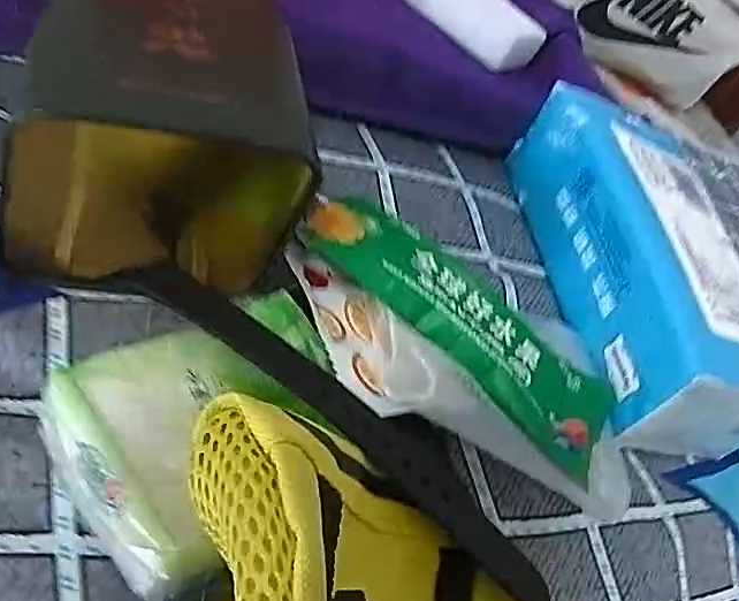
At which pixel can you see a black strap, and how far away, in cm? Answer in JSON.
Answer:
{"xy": [360, 427], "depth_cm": 16.9}

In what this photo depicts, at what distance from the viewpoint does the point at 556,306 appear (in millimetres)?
297

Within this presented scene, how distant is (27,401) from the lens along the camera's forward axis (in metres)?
0.17

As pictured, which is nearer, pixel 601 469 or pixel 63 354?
pixel 63 354

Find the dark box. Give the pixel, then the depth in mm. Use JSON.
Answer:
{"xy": [165, 114], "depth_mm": 161}

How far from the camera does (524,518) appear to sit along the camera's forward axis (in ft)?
0.72

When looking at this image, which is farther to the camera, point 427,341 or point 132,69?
point 427,341

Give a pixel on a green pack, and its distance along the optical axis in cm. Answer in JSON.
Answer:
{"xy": [119, 462], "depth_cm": 14.0}

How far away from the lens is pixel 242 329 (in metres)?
0.18

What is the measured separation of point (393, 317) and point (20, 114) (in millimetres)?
122

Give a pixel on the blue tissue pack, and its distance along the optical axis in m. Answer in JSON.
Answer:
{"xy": [647, 265], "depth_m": 0.254}

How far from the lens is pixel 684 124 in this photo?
0.60 m

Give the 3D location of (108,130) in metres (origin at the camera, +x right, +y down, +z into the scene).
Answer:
(-0.059, -0.041, 0.154)

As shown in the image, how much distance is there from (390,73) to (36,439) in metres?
0.21

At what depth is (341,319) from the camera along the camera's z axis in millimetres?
205

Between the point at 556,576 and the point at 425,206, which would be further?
the point at 425,206

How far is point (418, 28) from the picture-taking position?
1.337 feet

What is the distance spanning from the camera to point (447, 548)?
15.8 centimetres

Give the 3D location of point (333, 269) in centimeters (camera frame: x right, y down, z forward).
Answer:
(-1.1, -0.9, 21.8)

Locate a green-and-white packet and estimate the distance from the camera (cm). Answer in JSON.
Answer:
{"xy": [440, 333], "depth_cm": 22.6}

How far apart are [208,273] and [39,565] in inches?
3.82

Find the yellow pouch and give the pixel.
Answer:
[383, 586]

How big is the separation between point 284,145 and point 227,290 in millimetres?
56
